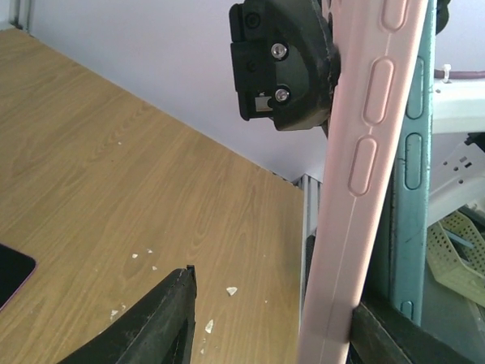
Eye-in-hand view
Question: How far does the arm still need to advance before the fingertips are even with the black phone seen at (x=17, y=266)? Use inches.
Answer: 7.8

Question: Where is the beige case seen at (x=377, y=10) left-right relative to the gripper fingers, and how far? Use inches. Count right as positive.
Answer: 0.8

Question: which way to nudge the arm for the black phone seen at (x=17, y=266), left or right
Answer: left

